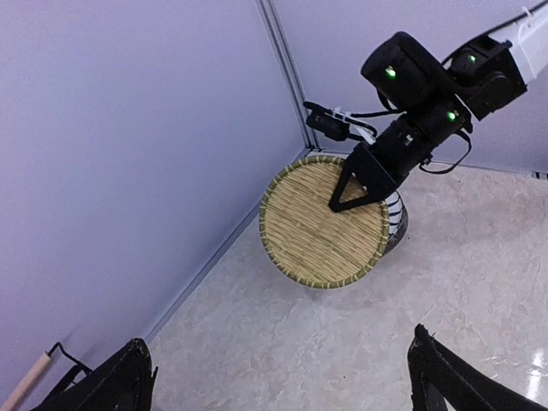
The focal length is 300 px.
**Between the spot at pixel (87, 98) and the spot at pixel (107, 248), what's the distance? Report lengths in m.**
approx. 0.255 m

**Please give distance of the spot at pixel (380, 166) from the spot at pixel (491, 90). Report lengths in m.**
approx. 0.150 m

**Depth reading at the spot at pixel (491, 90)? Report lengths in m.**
approx. 0.227 m

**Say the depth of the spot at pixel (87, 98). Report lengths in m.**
approx. 0.401 m

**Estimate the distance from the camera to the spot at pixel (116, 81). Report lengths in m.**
approx. 0.436 m

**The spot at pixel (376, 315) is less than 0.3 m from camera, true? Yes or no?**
no

